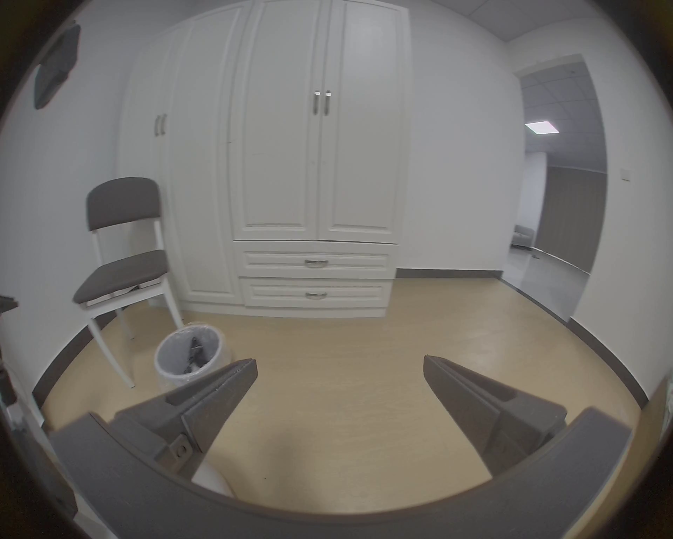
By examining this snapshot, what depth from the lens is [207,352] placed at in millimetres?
518

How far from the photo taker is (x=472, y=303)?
1198mm

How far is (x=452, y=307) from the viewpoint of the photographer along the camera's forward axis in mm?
1154

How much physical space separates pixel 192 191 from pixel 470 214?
1.999m

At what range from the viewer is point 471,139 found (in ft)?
3.587

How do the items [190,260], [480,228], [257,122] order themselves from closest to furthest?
[257,122]
[190,260]
[480,228]

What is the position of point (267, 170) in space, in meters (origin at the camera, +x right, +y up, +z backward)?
(-0.291, 0.418, -0.676)

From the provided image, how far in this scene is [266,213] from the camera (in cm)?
74.9

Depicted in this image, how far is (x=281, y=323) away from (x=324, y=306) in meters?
0.249

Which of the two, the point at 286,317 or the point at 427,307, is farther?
the point at 427,307

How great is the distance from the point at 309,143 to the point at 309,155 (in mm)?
51

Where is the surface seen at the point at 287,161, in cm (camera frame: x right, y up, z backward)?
(-20.4, 44.8, -67.3)

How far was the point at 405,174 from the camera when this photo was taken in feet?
2.387

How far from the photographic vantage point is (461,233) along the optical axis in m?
1.435

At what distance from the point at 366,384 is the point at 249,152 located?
105.1 cm

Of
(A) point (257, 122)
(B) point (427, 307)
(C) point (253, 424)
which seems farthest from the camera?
(B) point (427, 307)

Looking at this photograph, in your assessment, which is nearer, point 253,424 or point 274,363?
point 253,424

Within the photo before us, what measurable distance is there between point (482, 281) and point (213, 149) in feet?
7.819

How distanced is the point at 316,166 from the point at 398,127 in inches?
15.78

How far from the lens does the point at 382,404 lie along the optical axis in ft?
1.790

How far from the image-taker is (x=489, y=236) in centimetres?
147.4

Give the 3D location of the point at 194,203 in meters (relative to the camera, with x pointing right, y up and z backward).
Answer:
(-0.671, 0.313, -0.685)
